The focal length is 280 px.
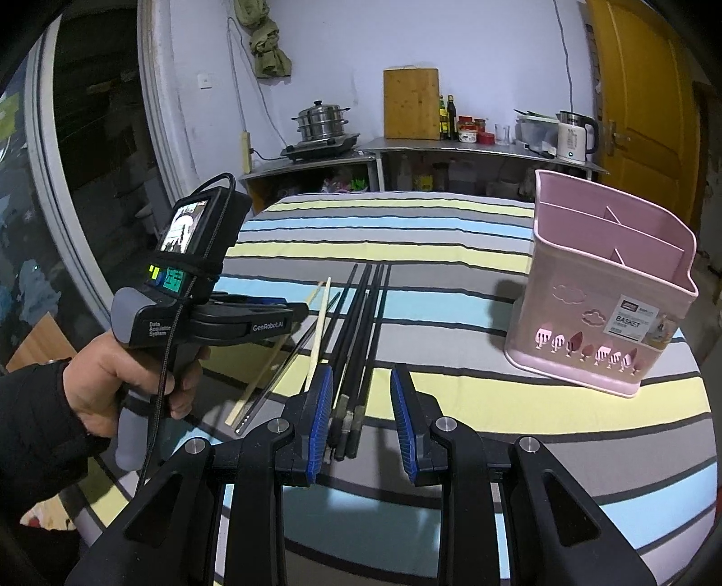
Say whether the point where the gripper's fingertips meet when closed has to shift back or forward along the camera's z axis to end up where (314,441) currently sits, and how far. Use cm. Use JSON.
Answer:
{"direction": "back", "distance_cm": 5.5}

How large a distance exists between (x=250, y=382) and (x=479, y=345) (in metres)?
0.200

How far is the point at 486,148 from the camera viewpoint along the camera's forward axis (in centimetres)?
102.5

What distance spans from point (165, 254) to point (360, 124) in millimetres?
1627

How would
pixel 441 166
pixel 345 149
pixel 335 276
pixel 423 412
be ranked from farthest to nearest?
pixel 441 166
pixel 345 149
pixel 335 276
pixel 423 412

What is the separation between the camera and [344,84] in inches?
49.66

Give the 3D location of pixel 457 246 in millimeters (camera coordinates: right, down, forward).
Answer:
(132, -74, 352)

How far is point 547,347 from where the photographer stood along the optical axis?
0.177m

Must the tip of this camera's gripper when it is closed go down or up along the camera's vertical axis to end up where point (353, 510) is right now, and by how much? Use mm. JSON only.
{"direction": "down", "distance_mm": 89}

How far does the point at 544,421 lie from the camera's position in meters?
0.153

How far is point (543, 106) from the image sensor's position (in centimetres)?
99.8

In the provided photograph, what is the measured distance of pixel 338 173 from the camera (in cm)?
126.9

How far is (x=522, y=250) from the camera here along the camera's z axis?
33.2 centimetres

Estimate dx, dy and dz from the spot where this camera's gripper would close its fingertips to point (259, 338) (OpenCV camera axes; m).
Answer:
(-0.066, -0.013, 0.043)

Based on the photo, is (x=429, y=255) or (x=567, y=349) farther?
(x=429, y=255)

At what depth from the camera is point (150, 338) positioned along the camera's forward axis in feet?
0.388

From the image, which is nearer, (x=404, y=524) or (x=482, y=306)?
(x=404, y=524)

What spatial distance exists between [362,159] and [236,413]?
1163 millimetres

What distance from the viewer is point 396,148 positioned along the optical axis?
106.7 cm

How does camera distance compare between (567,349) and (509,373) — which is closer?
(567,349)

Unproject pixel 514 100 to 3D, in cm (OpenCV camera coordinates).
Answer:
(85.8, -111.3, 104.6)

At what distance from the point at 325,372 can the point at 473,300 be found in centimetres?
20.5

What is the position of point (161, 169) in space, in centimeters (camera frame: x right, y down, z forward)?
(-99.9, -67.1, 102.2)

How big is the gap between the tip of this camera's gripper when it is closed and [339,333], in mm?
129

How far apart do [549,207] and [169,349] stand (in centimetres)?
26.2

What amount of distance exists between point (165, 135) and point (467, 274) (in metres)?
1.371

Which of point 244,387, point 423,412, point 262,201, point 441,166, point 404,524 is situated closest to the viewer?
point 423,412
